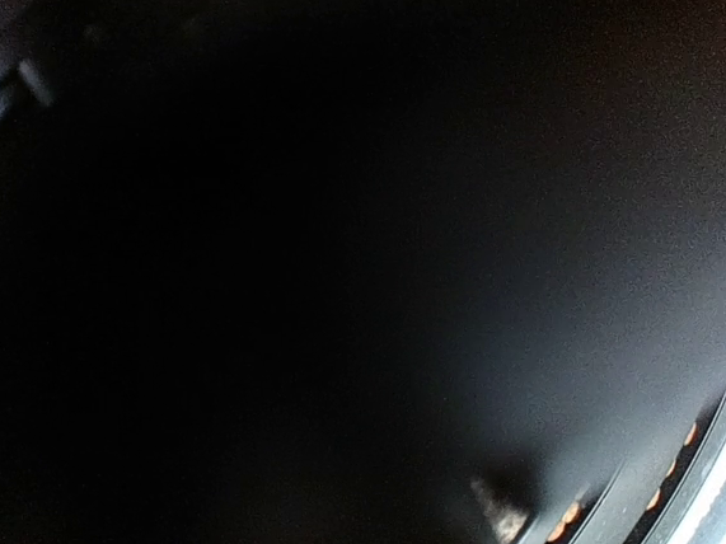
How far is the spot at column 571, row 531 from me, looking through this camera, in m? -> 0.115m
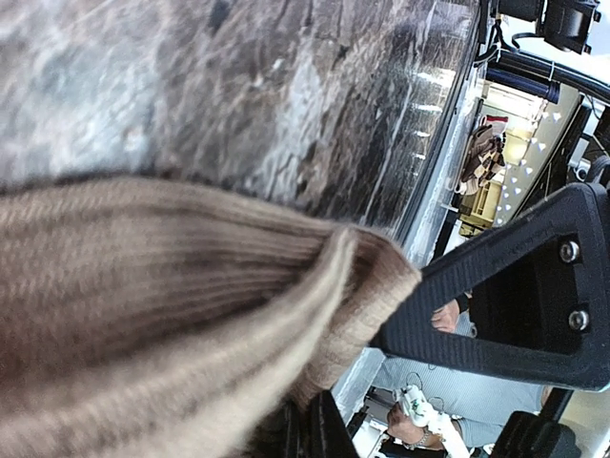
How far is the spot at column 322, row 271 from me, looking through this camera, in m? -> 0.069m
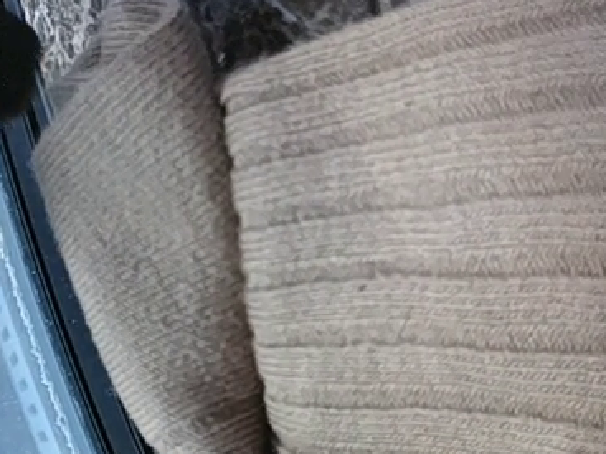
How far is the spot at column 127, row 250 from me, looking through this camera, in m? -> 0.072m
